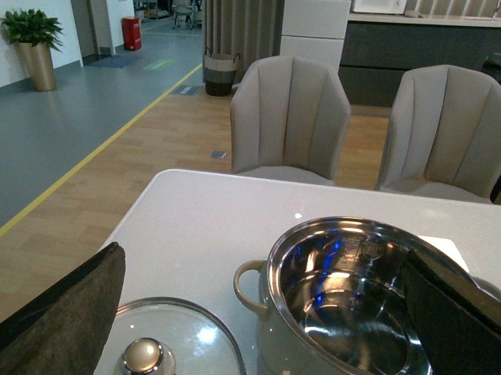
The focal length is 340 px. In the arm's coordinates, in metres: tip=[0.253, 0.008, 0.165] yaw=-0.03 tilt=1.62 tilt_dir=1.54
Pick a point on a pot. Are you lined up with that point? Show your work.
Pot: pixel (341, 224)
Where the gripper would land if lowered straight down: below the image
Gap right in the image ≈ 0.146 m
Gap up in the image ≈ 0.300 m
Image right, in the arm's axes = (cos(yaw), sin(yaw)) = (cos(-0.03), sin(-0.03)) = (1.000, -0.030)
Image up, in the arm's axes = (-sin(yaw), cos(yaw)) = (0.030, 1.000)
Move = gap right · image right + gap up · image up = 0.146 · (1.000, -0.030) + 0.300 · (0.030, 1.000) = (0.155, 0.296) m
Target = tip + move = (0.253, 0.008) + (0.155, 0.296) = (0.408, 0.304) m
Length of the move = √(0.155² + 0.296²) = 0.334 m
Lined up (within 0.02 m)? 0.334 ≥ 0.02, so no
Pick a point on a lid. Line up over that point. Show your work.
Lid: pixel (190, 334)
Where the gripper would land if lowered straight down: below the image
Gap right in the image ≈ -0.055 m
Gap up in the image ≈ 0.240 m
Image right, in the arm's axes = (cos(yaw), sin(yaw)) = (cos(-0.03), sin(-0.03)) = (1.000, -0.030)
Image up, in the arm's axes = (-sin(yaw), cos(yaw)) = (0.030, 1.000)
Move = gap right · image right + gap up · image up = -0.055 · (1.000, -0.030) + 0.240 · (0.030, 1.000) = (-0.048, 0.242) m
Target = tip + move = (0.253, 0.008) + (-0.048, 0.242) = (0.205, 0.250) m
Length of the move = √((-0.048)² + 0.242²) = 0.247 m
Lined up before the move (within 0.02 m)? 0.247 ≥ 0.02, so no
